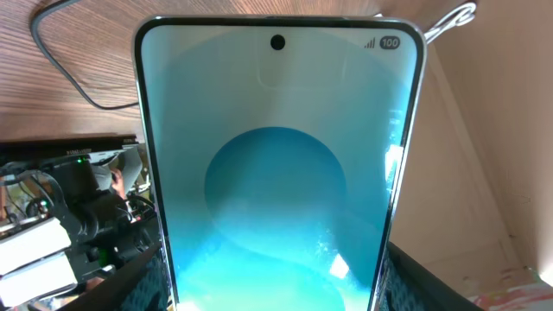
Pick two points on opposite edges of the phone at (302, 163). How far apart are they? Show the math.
Actual span: about 7.0 cm
Edges: (149, 163), (403, 163)
Apparent span = 403 - 149 = 254 px
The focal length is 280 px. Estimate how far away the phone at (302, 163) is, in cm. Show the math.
Distance = focal length * actual span / apparent span = 280 * 7.0 / 254 = 7.7 cm
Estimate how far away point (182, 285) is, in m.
0.093
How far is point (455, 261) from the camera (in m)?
0.843
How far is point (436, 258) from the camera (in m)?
0.851
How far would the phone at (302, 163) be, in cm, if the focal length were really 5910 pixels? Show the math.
Distance = focal length * actual span / apparent span = 5910 * 7.0 / 254 = 162.9 cm
